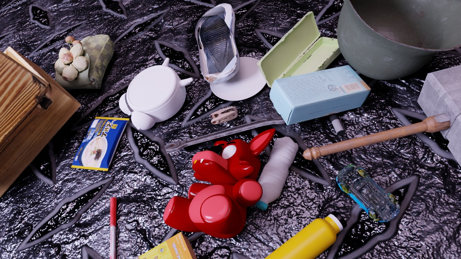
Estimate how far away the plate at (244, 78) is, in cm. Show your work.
Edges: (216, 96), (258, 60)
Real size ≈ 12.6 cm
Apparent size = √((258 − 216)² + (96 − 60)²) = 55 px
Focal length ≈ 330 px
Distance = focal length × real size / apparent size = 330 × 12.6 / 55 = 75.6 cm
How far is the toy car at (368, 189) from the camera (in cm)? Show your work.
Edges: (342, 168), (394, 217)
Real size ≈ 11.5 cm
Apparent size = √((394 − 342)² + (217 − 168)²) = 71 px
Distance = focal length × real size / apparent size = 330 × 11.5 / 71 = 53.5 cm
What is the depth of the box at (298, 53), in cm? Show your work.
Edges: (267, 85), (320, 34)
Real size ≈ 15.5 cm
Apparent size = √((320 − 267)² + (85 − 34)²) = 74 px
Distance = focal length × real size / apparent size = 330 × 15.5 / 74 = 69.1 cm
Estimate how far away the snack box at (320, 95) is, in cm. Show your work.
Edges: (273, 106), (365, 83)
Real size ≈ 17.9 cm
Apparent size = √((365 − 273)² + (106 − 83)²) = 95 px
Distance = focal length × real size / apparent size = 330 × 17.9 / 95 = 62.2 cm
